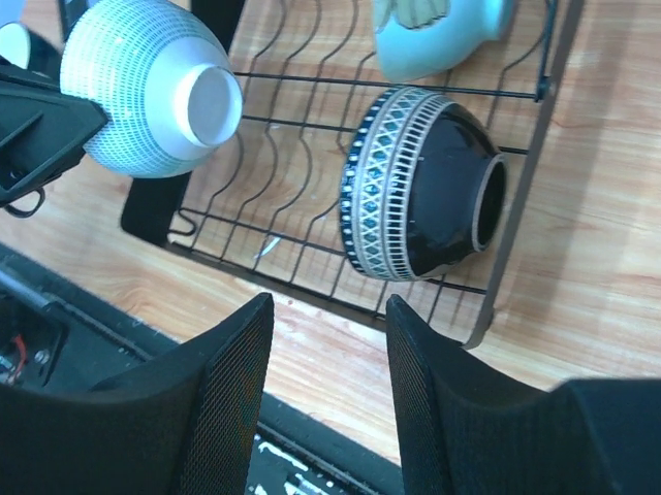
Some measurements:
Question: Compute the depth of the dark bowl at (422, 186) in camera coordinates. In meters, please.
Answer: 0.205 m

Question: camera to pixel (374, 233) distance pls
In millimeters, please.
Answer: 216 mm

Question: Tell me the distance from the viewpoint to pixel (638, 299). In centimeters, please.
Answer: 24.7 cm

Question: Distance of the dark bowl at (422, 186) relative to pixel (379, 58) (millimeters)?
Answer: 99 mm

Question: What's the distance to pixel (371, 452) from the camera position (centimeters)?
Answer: 31.2 cm

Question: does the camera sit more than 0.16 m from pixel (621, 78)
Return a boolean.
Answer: True

